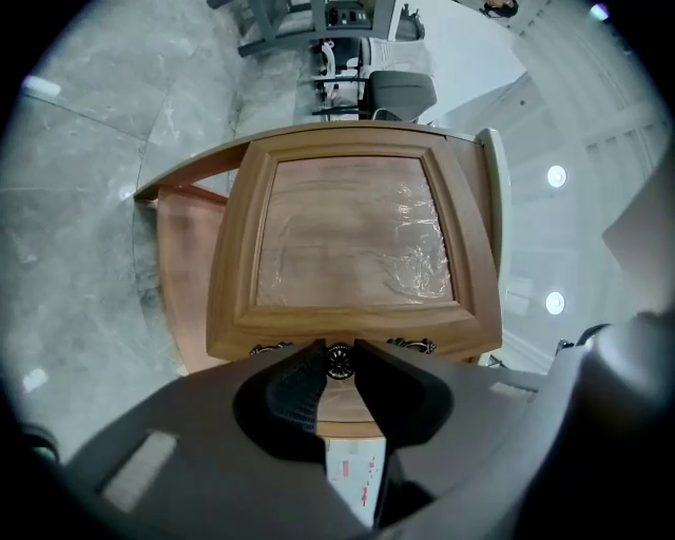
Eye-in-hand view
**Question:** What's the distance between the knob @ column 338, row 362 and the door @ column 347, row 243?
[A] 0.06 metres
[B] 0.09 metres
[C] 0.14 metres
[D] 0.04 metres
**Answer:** B

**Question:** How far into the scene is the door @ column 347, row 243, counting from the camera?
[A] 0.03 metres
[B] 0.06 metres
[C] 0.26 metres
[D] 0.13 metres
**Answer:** D

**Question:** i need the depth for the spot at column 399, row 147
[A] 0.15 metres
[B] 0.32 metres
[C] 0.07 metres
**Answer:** A

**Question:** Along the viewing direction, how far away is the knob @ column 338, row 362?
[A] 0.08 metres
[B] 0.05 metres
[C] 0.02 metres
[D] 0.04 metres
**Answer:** A

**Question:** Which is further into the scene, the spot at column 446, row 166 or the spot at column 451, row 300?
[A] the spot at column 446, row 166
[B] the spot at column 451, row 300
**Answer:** A

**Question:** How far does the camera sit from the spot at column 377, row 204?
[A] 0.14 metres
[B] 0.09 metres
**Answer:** A

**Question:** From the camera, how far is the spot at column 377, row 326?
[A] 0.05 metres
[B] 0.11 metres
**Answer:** B

